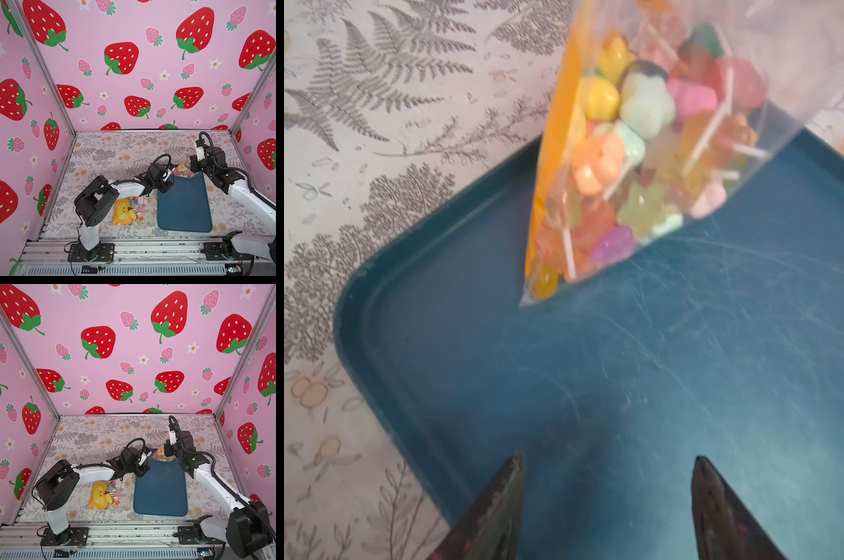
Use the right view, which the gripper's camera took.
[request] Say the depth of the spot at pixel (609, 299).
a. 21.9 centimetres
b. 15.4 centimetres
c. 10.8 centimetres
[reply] b
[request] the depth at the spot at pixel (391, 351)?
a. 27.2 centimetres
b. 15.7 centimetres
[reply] b
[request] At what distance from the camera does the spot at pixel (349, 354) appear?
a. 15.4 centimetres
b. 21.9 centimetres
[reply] a
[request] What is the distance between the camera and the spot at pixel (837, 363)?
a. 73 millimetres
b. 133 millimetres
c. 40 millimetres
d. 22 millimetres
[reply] b
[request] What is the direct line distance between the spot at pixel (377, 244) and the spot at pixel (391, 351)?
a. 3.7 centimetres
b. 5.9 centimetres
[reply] b
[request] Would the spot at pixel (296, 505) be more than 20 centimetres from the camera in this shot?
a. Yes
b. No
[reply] b
